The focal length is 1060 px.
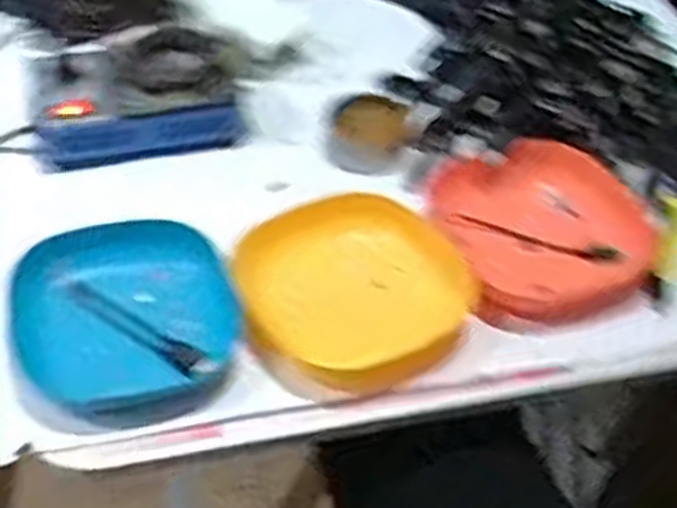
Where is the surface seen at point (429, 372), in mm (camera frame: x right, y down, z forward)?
(55, 73, 660)

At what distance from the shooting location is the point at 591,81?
0.77 m

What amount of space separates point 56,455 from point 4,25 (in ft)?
1.37

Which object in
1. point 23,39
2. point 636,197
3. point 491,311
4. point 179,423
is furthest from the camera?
point 23,39

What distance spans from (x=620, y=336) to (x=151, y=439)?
303mm

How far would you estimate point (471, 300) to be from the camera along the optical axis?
687 millimetres

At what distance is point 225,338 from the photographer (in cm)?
65.9

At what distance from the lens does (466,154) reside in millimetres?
785

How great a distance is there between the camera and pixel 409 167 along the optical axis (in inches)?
31.21

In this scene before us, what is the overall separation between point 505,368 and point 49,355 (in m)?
0.28

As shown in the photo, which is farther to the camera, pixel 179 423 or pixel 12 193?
pixel 12 193

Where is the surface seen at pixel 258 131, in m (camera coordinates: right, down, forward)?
(-0.059, -0.090, 0.781)

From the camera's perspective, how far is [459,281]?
2.291 ft

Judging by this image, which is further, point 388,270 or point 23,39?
point 23,39

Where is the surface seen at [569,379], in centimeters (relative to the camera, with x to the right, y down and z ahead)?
(14.2, 7.7, 67.1)

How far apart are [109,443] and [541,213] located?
34.1 centimetres

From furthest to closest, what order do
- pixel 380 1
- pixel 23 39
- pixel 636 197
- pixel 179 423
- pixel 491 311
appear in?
pixel 380 1 → pixel 23 39 → pixel 636 197 → pixel 491 311 → pixel 179 423

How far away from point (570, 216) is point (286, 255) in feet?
0.67

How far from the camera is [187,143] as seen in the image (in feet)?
2.52

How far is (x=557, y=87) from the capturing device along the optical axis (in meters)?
0.78

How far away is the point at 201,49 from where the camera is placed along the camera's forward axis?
2.586 feet

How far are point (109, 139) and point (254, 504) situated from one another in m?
0.51

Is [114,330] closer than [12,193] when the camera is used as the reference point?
Yes
